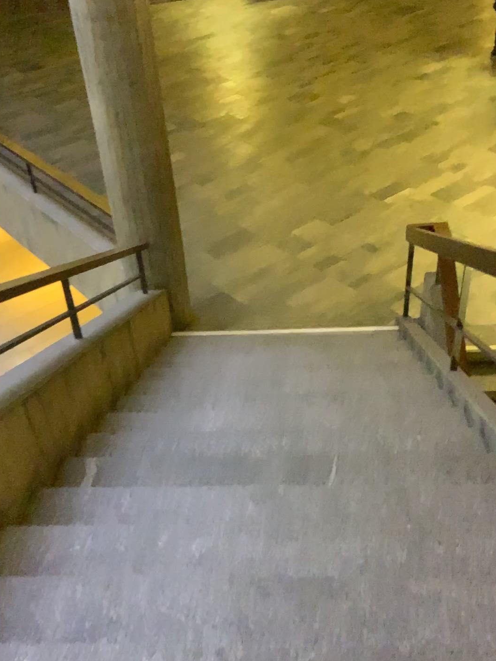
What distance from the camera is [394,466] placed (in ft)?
10.4

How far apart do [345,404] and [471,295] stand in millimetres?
1034

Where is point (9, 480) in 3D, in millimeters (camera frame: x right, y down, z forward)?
(-894, 564, 2759)

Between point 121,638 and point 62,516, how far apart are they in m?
0.88

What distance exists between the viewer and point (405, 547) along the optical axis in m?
2.46

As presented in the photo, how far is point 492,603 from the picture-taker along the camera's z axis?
2.15 m

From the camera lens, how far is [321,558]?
2.41 m

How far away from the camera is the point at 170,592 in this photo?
7.33 ft

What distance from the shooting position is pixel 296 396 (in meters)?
4.32

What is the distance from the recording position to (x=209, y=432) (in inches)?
149

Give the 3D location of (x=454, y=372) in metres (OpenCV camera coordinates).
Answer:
(1.19, 0.24, 4.31)

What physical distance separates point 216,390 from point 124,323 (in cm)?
73

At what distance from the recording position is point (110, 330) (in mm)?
4417

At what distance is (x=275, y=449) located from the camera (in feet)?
11.4

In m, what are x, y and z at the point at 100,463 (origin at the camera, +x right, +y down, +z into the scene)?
(-0.68, 0.61, 3.39)
